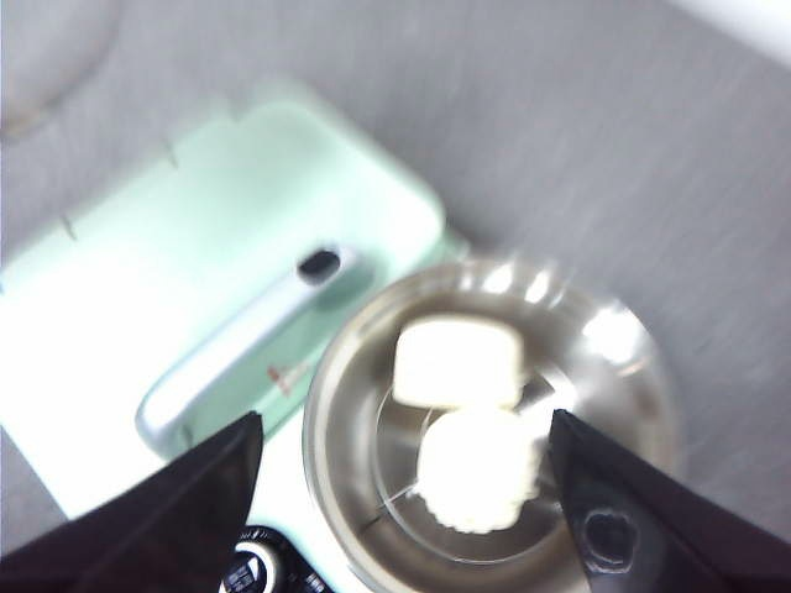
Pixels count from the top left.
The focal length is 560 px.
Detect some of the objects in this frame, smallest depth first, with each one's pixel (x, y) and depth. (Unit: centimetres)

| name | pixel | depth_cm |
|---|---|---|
| white block | [477, 467] | 23.8 |
| metal bowl | [588, 356] | 24.7 |
| white block | [446, 361] | 25.5 |
| light green tray | [94, 310] | 31.1 |

